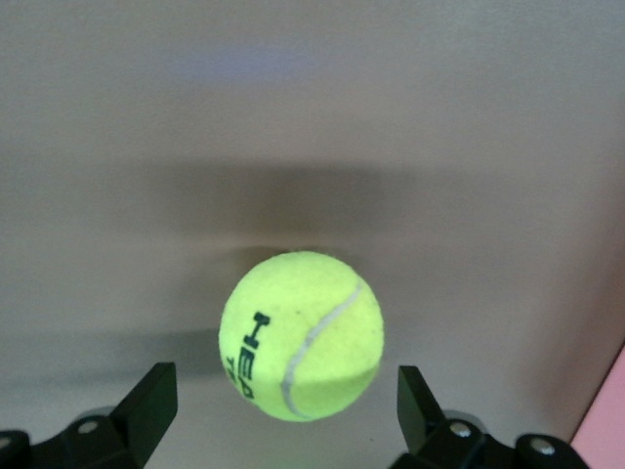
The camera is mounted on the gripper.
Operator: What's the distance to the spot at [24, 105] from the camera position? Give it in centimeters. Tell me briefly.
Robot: In camera coordinates, the spot at [24, 105] has a depth of 12.6 cm.
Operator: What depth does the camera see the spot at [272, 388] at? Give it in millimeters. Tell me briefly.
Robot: From the viewpoint of this photo, the spot at [272, 388] is 127 mm away.
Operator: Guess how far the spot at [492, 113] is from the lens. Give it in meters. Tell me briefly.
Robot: Looking through the camera, the spot at [492, 113] is about 0.176 m away.
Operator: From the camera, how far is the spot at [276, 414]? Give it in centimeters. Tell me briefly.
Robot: The estimated depth of the spot at [276, 414] from the camera is 13.7 cm.
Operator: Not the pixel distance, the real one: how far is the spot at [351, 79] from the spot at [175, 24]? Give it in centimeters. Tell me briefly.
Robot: From the spot at [351, 79] to the spot at [175, 24] it is 6.7 cm.
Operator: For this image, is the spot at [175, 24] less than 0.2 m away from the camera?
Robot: yep
